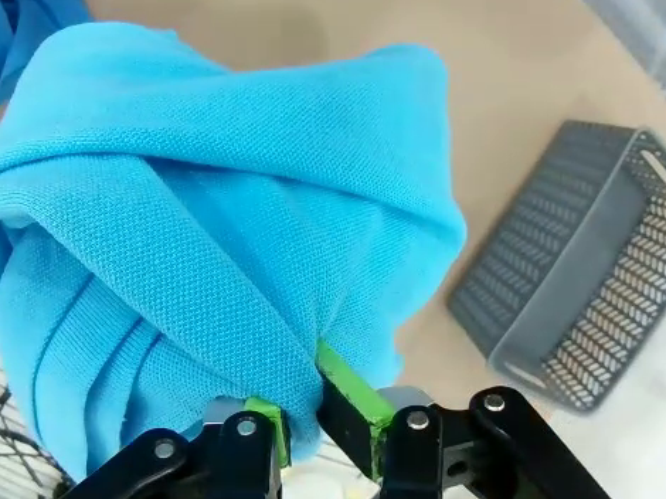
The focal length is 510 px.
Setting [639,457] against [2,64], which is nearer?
[2,64]

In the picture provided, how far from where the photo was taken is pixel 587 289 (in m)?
0.653

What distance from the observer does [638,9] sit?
1.410m

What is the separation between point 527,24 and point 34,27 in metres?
0.494

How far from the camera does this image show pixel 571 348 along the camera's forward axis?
2.128 feet

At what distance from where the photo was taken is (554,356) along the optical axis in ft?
2.192

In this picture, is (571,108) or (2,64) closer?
(2,64)

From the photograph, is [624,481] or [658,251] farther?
[624,481]

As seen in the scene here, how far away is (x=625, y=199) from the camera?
0.617 m

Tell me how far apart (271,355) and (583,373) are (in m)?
0.616

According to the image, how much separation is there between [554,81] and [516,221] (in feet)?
0.565

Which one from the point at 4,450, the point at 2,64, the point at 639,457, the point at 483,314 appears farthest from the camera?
the point at 639,457

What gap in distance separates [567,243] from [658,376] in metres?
1.421

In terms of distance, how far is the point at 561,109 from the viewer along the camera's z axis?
0.555 m

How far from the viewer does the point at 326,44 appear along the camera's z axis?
1.550 feet

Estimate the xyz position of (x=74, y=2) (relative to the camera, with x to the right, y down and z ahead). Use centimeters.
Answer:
(-23.0, -21.8, 38.0)

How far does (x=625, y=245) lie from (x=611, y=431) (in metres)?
1.252

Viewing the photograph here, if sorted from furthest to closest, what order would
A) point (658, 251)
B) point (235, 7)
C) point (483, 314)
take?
point (658, 251), point (483, 314), point (235, 7)

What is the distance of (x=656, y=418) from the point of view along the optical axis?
1416 millimetres

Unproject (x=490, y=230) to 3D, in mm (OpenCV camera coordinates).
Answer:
(186, -22, 587)

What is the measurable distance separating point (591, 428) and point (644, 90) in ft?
4.776

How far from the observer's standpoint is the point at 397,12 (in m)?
0.475

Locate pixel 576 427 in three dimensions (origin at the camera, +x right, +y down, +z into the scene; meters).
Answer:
(0.898, 0.663, 1.688)
